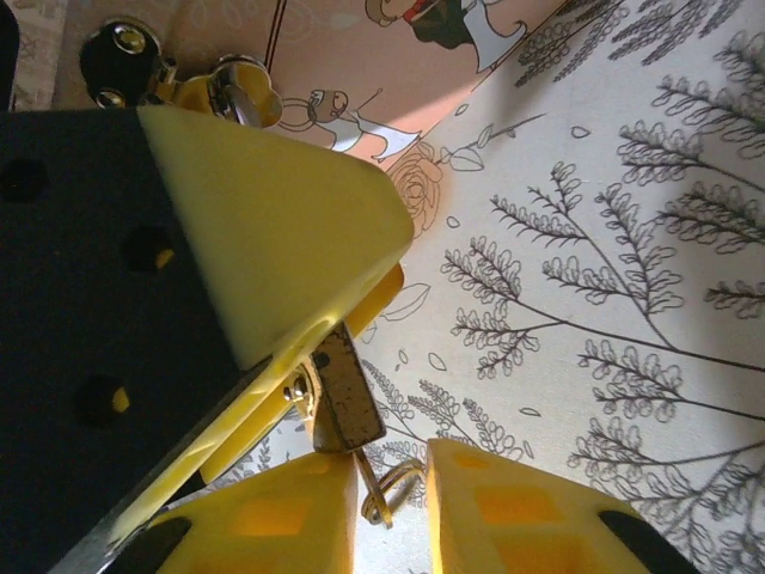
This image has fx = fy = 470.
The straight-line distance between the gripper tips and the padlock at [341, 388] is 0.028 m.
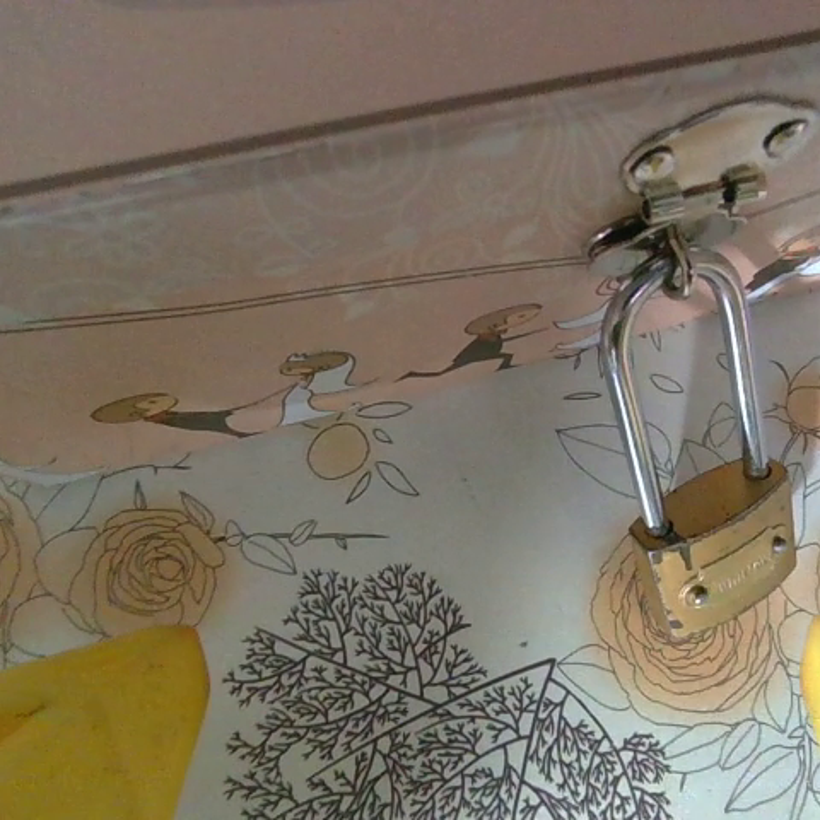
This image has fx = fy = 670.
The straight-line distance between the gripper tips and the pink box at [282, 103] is 0.074 m.
